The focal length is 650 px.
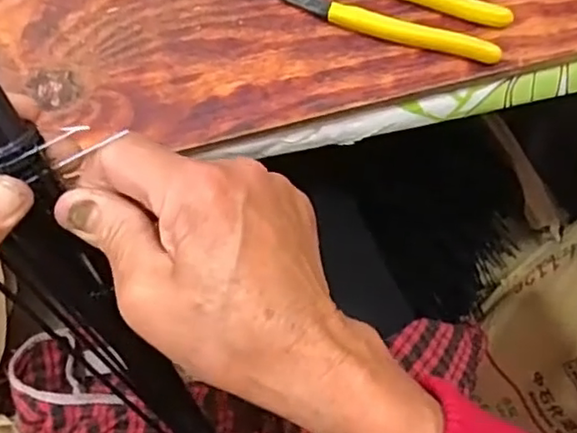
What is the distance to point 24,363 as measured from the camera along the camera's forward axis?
1.848 ft

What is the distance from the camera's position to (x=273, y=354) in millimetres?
229

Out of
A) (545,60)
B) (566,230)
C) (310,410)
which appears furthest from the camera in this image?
(566,230)

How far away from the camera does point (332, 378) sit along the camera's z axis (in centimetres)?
22.9

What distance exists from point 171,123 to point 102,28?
0.080 m

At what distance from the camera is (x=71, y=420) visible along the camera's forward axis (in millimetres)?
518

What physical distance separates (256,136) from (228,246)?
0.178 metres

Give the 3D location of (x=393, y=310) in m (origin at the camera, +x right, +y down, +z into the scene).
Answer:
(0.090, 0.080, 0.552)

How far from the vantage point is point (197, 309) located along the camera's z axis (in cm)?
22.6

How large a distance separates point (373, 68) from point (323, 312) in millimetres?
200

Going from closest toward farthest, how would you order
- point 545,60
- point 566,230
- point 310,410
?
1. point 310,410
2. point 545,60
3. point 566,230

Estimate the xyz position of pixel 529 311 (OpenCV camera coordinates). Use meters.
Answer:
(0.358, 0.141, 0.957)

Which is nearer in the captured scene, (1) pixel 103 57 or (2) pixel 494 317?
(1) pixel 103 57

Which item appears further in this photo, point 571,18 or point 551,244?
point 551,244

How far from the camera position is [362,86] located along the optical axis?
38.9 cm

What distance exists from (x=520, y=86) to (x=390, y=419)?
10.63 inches

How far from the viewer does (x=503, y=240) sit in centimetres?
108.1

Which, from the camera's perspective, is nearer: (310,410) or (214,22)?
(310,410)

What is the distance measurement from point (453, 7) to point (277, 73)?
4.64 inches

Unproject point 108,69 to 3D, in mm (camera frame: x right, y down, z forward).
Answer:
(-111, -91, 399)

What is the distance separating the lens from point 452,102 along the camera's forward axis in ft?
1.370

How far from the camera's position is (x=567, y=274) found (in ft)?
2.987

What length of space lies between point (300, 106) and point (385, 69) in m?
0.057
